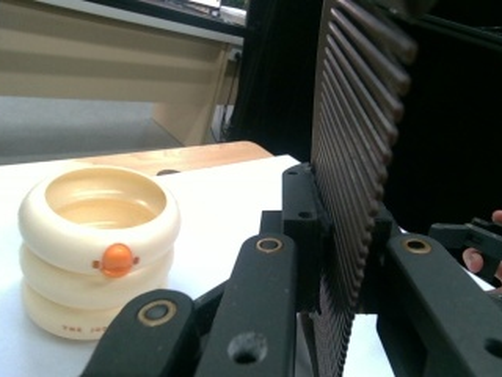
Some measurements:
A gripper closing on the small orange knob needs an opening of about 0.022 metres.
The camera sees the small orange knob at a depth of 0.207 metres.
